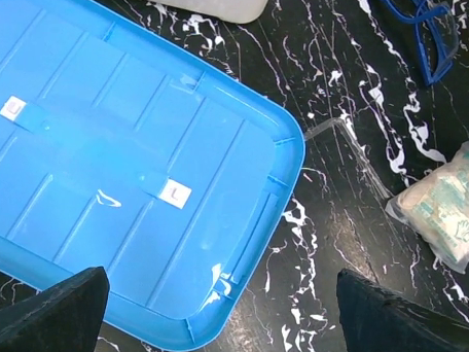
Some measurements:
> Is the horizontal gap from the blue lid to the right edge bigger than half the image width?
yes
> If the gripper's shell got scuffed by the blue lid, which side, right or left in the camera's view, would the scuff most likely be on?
left
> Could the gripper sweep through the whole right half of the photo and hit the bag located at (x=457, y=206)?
yes
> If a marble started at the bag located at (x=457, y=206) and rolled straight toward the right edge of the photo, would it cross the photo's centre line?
no
